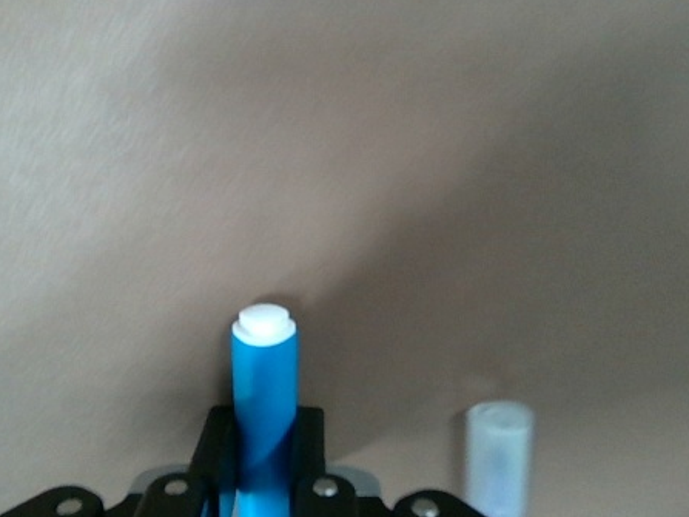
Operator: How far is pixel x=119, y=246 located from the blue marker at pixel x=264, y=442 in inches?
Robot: Roughly 2.4 inches
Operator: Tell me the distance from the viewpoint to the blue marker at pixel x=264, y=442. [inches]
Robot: Roughly 5.8 inches
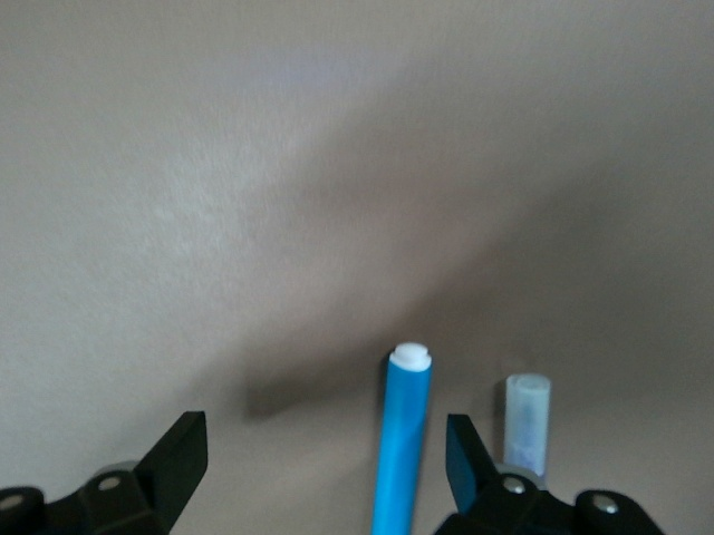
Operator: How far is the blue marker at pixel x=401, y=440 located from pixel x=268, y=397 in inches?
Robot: Roughly 2.2 inches
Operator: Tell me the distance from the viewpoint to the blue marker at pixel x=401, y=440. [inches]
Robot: Roughly 6.3 inches
